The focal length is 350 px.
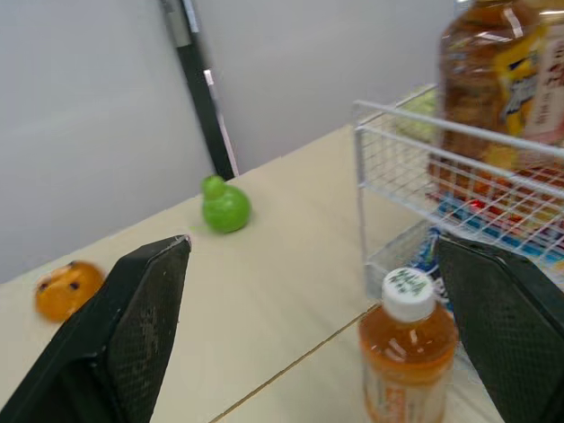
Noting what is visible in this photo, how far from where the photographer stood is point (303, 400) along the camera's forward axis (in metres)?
0.32

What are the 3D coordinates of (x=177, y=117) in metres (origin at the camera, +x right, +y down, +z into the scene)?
(-0.221, -0.200, 0.747)

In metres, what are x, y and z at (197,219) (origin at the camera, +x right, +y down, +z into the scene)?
(-0.138, 0.013, 0.579)

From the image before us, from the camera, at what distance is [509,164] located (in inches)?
9.51

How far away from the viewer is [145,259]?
75 millimetres

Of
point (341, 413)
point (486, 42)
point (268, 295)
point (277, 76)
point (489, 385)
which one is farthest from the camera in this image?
point (277, 76)

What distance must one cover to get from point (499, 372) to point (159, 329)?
0.07 m

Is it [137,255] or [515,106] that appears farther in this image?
[515,106]

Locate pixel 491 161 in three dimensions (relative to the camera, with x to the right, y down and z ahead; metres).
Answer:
(0.146, -0.035, 0.244)

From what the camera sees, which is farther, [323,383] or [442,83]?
[323,383]

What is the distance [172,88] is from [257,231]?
1.276 ft

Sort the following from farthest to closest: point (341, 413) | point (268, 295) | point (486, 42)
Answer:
point (268, 295), point (341, 413), point (486, 42)

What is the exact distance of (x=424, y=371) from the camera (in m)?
0.22

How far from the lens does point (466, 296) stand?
0.09 meters

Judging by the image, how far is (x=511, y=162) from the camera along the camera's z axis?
24.1cm

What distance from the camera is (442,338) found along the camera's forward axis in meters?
0.22

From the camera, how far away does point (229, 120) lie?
32.31 inches

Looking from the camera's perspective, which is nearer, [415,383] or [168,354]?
[168,354]

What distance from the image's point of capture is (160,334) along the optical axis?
7.6 centimetres

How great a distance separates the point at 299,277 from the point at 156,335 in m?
0.37

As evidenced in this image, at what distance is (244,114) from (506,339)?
0.81 meters

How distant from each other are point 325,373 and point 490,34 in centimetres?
30.2
